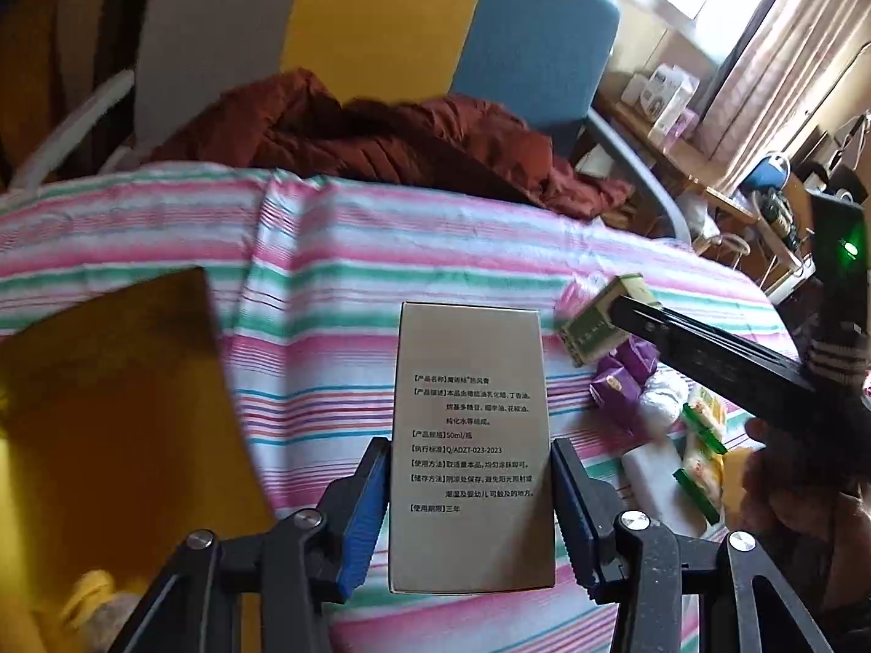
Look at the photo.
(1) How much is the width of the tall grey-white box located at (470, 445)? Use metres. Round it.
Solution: About 0.05 metres, judging by the image.
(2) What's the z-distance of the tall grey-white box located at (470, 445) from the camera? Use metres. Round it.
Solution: Close to 0.11 metres.
